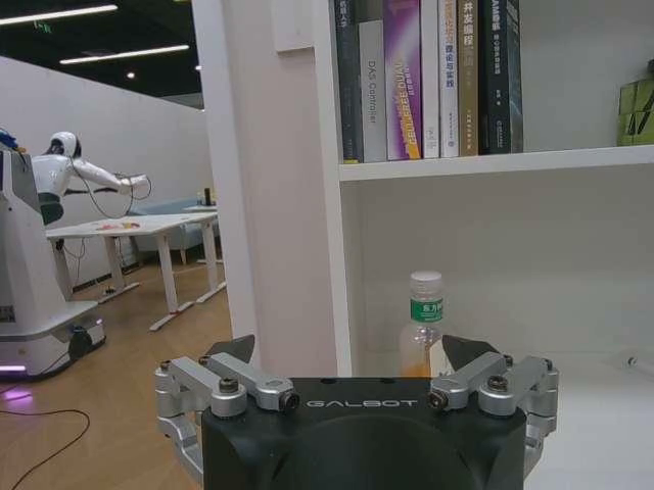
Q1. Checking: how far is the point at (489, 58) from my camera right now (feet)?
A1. 1.5 feet.

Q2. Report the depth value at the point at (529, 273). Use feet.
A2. 2.3 feet.

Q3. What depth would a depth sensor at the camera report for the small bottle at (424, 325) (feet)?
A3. 1.7 feet.

